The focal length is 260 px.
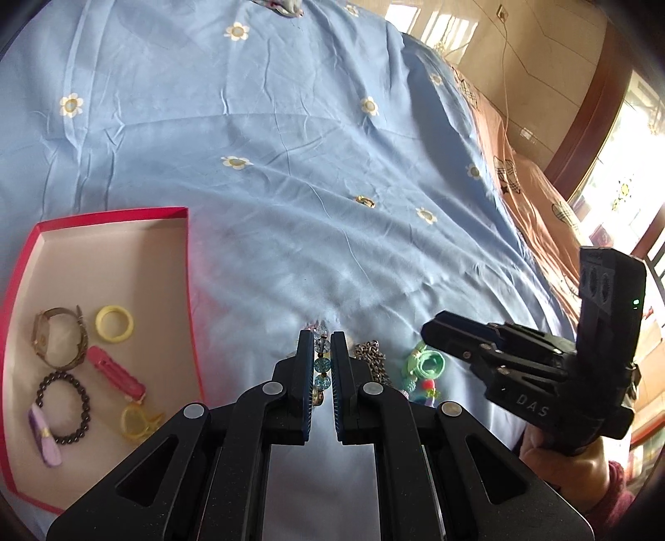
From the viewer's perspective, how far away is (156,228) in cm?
24.0

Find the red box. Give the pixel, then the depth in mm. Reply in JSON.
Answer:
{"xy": [189, 291], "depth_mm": 215}

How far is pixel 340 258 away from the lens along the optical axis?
291mm

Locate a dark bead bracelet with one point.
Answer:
(62, 406)

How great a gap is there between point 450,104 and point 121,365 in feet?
2.79

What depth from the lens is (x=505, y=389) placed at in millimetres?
95

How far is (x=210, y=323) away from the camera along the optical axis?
0.20 meters

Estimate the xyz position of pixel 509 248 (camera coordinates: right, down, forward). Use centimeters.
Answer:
(46.8, -6.1, 50.7)

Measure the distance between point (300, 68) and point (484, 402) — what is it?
2.017 feet

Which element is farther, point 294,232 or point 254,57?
point 254,57

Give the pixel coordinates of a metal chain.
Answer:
(371, 357)

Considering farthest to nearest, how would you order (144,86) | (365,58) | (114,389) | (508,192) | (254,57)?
1. (508,192)
2. (365,58)
3. (254,57)
4. (144,86)
5. (114,389)

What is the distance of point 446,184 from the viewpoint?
56.0cm

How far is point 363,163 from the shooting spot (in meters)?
0.47

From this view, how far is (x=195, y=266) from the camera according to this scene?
23.4 cm

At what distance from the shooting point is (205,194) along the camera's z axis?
10.93 inches

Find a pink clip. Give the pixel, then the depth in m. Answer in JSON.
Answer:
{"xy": [116, 372], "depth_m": 0.136}

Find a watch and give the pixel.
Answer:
[57, 337]

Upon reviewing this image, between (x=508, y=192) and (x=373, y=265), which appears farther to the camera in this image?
(x=508, y=192)

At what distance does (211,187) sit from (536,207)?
1.20 metres

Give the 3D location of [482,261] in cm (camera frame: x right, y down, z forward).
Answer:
(27.2, -2.0, 37.0)

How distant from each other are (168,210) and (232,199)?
3.17 inches

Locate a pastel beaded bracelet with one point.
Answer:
[321,365]
